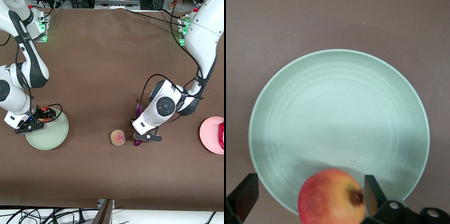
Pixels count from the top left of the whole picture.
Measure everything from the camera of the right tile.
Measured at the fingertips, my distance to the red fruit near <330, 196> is 4 centimeters.
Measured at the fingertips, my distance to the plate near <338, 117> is 10 centimeters.
